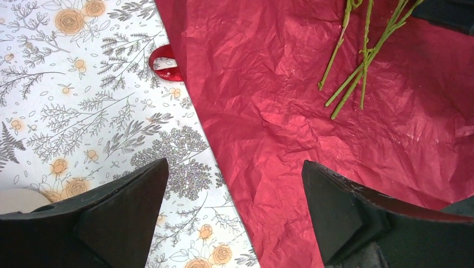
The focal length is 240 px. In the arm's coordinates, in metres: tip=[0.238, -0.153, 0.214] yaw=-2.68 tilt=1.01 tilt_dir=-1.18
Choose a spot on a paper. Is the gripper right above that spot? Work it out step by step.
Paper: at (252, 46)
Going straight down, the gripper lands at: (221, 167)
Gap right in the image ≈ 0.044 m
Gap up in the image ≈ 0.183 m
Image right, in the arm's axes = (cos(yaw), sin(yaw)) = (cos(-2.68), sin(-2.68)) = (-0.895, -0.445)
Image up, in the arm's axes = (-sin(yaw), cos(yaw)) = (0.445, -0.895)
Move = gap right × image right + gap up × image up = 0.044 × (-0.895, -0.445) + 0.183 × (0.445, -0.895) = (0.042, -0.183) m
Target = tip + move = (0.238, -0.153) + (0.042, -0.183) = (0.280, -0.336) m
Length of the move = √(0.042² + (-0.183)²) = 0.188 m
Lined up (within 0.02 m)? 0.188 ≥ 0.02, so no
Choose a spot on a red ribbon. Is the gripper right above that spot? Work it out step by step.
Red ribbon: at (170, 73)
Going straight down, the gripper lands at: (221, 167)
Gap right in the image ≈ -0.077 m
Gap up in the image ≈ 0.137 m
Image right, in the arm's axes = (cos(yaw), sin(yaw)) = (cos(-2.68), sin(-2.68)) = (-0.895, -0.445)
Image up, in the arm's axes = (-sin(yaw), cos(yaw)) = (0.445, -0.895)
Move = gap right × image right + gap up × image up = -0.077 × (-0.895, -0.445) + 0.137 × (0.445, -0.895) = (0.130, -0.088) m
Target = tip + move = (0.238, -0.153) + (0.130, -0.088) = (0.368, -0.241) m
Length of the move = √(0.130² + (-0.088)²) = 0.157 m
Lined up (within 0.02 m)? 0.157 ≥ 0.02, so no
